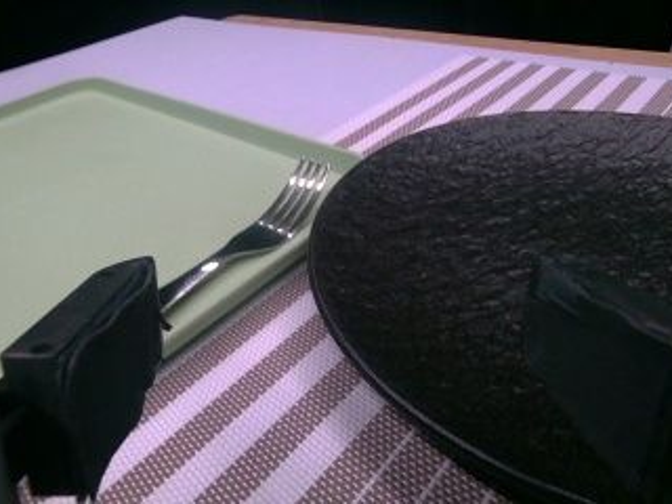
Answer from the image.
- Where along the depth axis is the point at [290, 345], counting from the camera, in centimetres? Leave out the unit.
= 16.9
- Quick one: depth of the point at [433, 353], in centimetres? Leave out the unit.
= 14.2
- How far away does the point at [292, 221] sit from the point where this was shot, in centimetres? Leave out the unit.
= 22.5
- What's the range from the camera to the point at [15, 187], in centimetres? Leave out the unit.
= 28.7
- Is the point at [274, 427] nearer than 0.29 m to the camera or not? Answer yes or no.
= yes
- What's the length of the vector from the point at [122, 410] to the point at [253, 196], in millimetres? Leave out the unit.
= 186
